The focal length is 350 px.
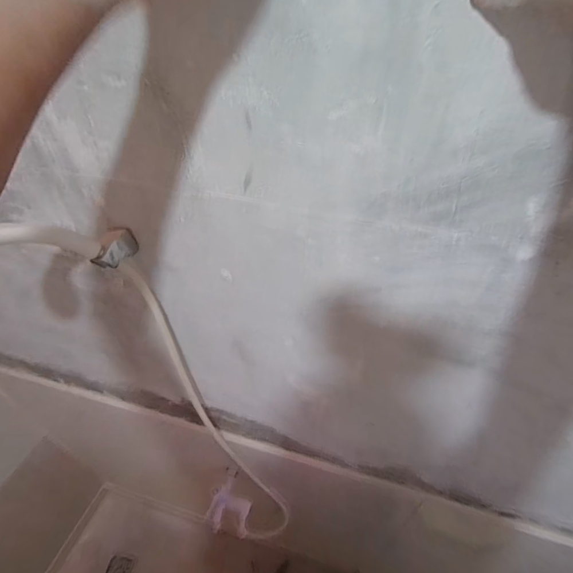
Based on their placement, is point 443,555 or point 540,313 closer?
point 540,313

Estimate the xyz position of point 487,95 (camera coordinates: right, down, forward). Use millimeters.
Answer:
(151, -143, 260)

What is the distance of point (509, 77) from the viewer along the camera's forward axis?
24.9 cm

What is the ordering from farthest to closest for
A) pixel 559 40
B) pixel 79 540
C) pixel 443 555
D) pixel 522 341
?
1. pixel 79 540
2. pixel 443 555
3. pixel 522 341
4. pixel 559 40

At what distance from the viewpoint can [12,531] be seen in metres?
1.301

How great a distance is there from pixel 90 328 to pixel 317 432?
1.681ft

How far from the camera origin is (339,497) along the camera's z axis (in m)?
1.393

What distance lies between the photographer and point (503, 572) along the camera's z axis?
0.972 m

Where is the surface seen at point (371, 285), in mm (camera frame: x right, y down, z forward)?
(100, -2, 410)

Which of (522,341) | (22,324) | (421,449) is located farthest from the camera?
(22,324)

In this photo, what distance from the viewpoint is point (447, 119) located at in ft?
0.910

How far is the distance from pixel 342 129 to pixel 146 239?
0.306m

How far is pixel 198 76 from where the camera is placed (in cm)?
31.2

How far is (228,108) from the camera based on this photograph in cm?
32.3

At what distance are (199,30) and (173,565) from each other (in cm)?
183.4

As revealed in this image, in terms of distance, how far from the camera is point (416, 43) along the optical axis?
252mm

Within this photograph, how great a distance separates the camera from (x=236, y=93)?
31.2cm

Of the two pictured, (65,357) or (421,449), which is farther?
(65,357)

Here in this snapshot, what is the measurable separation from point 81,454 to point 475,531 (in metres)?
1.539

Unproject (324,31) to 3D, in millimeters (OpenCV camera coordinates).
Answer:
(29, -193, 263)

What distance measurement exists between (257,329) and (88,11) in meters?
0.424

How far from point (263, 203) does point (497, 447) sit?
54.9 centimetres

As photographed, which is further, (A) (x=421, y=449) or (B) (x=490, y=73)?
(A) (x=421, y=449)
